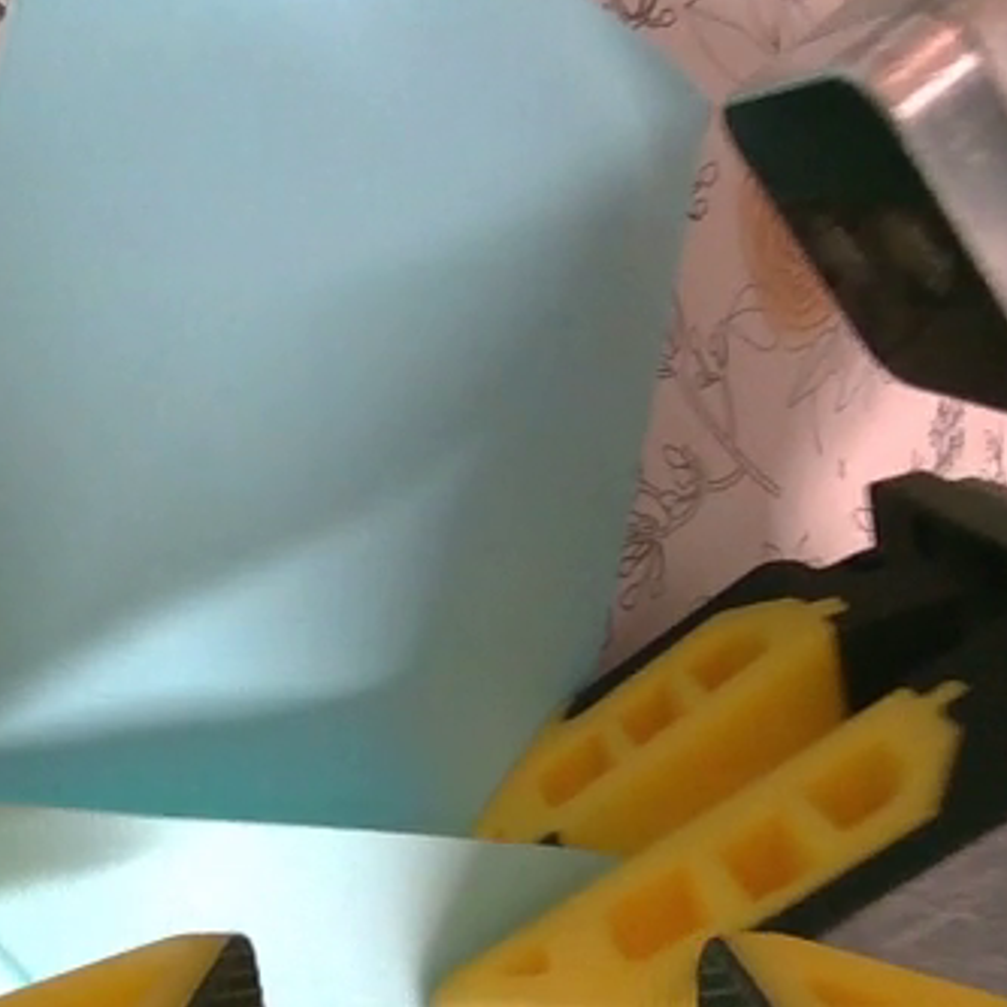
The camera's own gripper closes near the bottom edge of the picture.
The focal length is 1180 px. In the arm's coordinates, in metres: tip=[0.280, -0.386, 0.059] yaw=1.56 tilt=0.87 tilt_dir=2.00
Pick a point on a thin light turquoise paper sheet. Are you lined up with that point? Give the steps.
Thin light turquoise paper sheet: at (267, 479)
Going straight down, the gripper lands at: (192, 858)
Offset right in the image ≈ 0.012 m
Offset up in the image ≈ 0.038 m
Image right, in the arm's axes = (cos(yaw), sin(yaw)) = (cos(1.56), sin(1.56)) = (0.011, 1.000)
Image up, in the arm's axes = (-sin(yaw), cos(yaw)) = (-1.000, 0.011)
Move = offset right × image right + offset up × image up = 0.012 × (0.011, 1.000) + 0.038 × (-1.000, 0.011) = (-0.038, 0.012) m
Target = tip + move = (0.280, -0.386) + (-0.038, 0.012) = (0.242, -0.374) m
Distance to move = √((-0.038)² + 0.012²) = 0.040 m
Lined up (within 0.02 m)? 0.040 ≥ 0.02, so no
